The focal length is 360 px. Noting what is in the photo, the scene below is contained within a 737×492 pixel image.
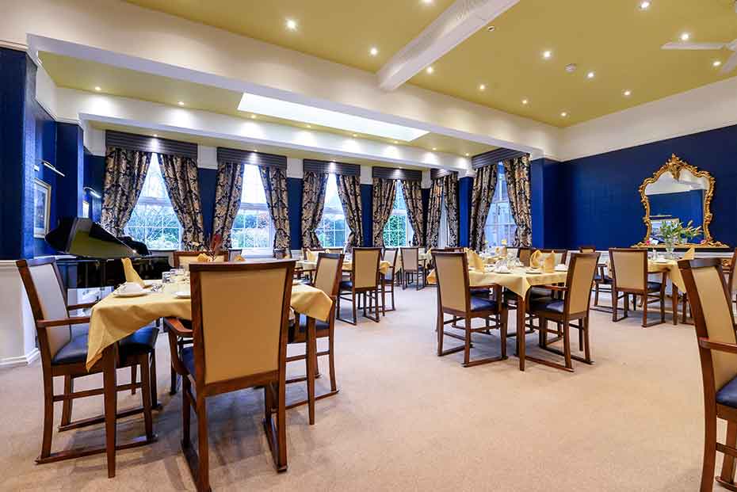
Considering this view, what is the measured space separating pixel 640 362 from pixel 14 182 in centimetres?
604

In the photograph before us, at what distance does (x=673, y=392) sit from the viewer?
258cm

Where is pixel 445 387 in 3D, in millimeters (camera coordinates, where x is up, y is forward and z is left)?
(-1075, 2703, -585)

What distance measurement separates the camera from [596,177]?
769 cm

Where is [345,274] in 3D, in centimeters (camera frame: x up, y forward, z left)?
(-54, 673, 44)

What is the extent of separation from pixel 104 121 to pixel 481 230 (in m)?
8.55

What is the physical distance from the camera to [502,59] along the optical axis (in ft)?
16.6

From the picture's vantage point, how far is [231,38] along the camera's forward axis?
4.38 meters

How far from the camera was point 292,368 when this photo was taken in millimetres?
3186

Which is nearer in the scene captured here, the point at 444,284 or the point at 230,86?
the point at 444,284

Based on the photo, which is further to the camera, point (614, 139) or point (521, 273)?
point (614, 139)

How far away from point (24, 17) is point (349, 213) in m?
7.12

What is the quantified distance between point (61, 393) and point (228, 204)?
5995 mm

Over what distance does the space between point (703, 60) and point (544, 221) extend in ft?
11.9

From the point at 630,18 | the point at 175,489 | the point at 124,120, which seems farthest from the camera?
the point at 124,120

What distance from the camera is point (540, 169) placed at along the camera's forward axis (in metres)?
7.98

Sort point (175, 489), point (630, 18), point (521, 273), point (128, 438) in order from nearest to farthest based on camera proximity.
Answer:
point (175, 489) < point (128, 438) < point (521, 273) < point (630, 18)

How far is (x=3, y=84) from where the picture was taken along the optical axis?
332cm

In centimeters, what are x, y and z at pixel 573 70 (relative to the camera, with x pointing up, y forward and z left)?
(266, 543, -312)

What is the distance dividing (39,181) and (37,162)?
0.27 m

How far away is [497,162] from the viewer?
9.19 m

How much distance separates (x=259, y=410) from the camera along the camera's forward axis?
7.79 feet

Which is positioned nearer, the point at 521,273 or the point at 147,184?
the point at 521,273
